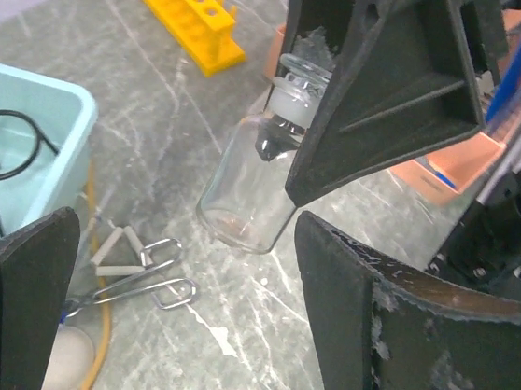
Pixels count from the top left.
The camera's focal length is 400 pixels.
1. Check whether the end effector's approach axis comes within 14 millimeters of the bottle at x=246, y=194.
No.
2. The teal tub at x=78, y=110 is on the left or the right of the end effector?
Left.
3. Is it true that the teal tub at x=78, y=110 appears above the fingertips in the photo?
Yes.
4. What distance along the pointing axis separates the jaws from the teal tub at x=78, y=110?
232 millimeters.
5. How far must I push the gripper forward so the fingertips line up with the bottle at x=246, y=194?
25 millimeters.
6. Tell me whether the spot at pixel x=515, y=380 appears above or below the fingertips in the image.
Below.
